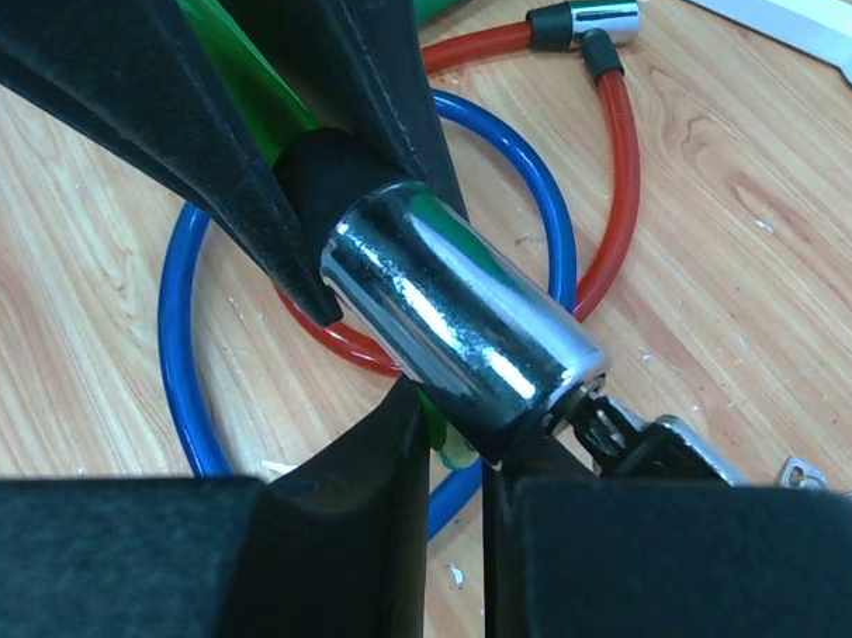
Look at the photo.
Question: More than 4 centimeters wide: is that true of the chrome cylinder at 502,357?
A: Yes B: No
Answer: B: No

Question: What distance is the chrome cylinder at 502,357 from the camera at?
A: 1.6 centimeters B: 4.6 centimeters C: 2.8 centimeters D: 7.8 centimeters
Answer: D: 7.8 centimeters

Question: What's the overall length of the chrome cylinder at 502,357?
A: 4.1 centimeters B: 1.9 centimeters C: 8.9 centimeters
Answer: A: 4.1 centimeters

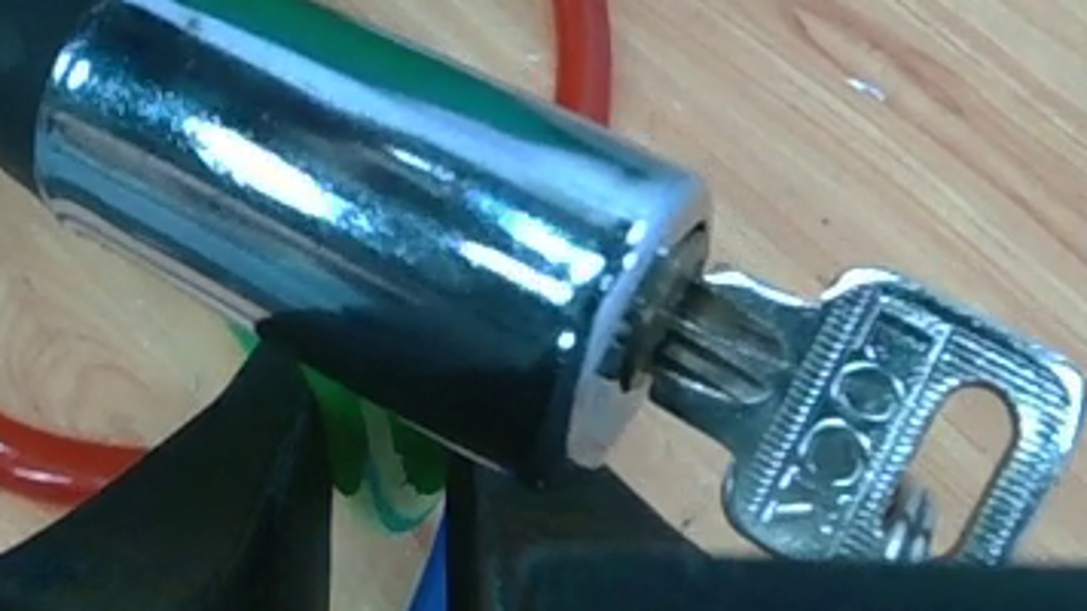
Question: What distance is the chrome cylinder at 444,239 from the camera at?
A: 4.7 centimeters B: 12.1 centimeters C: 7.6 centimeters
Answer: C: 7.6 centimeters

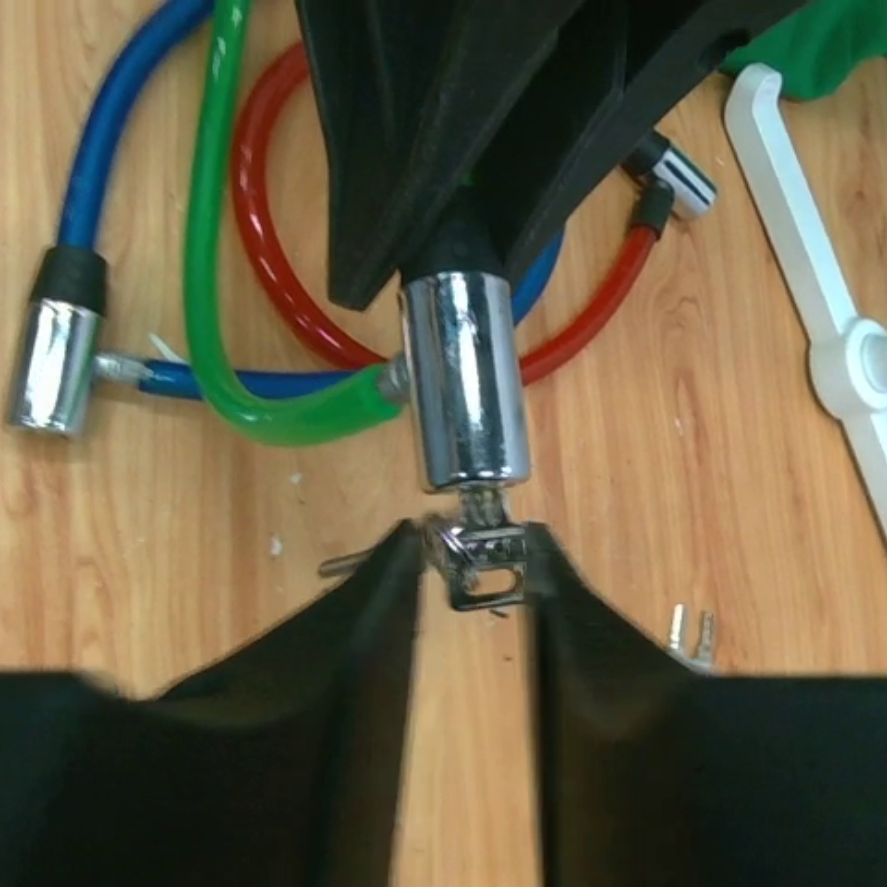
Question: What distance is the chrome cylinder at 60,342 from the camera at?
A: 11.8 centimeters B: 24.1 centimeters
Answer: B: 24.1 centimeters

